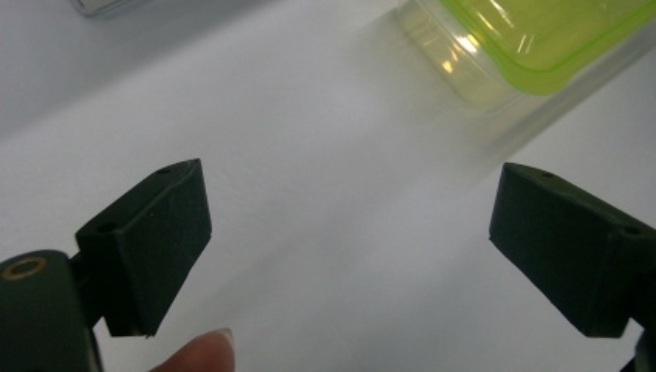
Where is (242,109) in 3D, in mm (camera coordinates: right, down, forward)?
(-47, -42, 182)

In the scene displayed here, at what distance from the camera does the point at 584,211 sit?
0.233ft

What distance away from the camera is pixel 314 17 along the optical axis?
20.3 cm

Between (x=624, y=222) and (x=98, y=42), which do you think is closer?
(x=624, y=222)

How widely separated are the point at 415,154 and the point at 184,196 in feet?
0.427

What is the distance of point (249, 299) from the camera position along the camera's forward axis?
0.155m

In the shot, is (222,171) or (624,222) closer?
(624,222)

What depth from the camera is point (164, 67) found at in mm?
186

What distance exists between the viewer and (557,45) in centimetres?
20.9

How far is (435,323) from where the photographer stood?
0.520 ft

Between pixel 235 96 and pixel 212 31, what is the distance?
46 mm

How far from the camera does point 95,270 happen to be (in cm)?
6.6

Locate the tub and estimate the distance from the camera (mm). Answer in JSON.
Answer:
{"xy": [534, 39], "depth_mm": 209}

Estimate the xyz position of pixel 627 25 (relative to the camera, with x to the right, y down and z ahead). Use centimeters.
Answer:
(19.2, -10.3, 21.4)

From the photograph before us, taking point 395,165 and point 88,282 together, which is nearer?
point 88,282

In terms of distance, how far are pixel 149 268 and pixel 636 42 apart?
0.979 feet

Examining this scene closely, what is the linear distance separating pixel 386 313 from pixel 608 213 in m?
0.109

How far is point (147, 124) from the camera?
0.577 feet
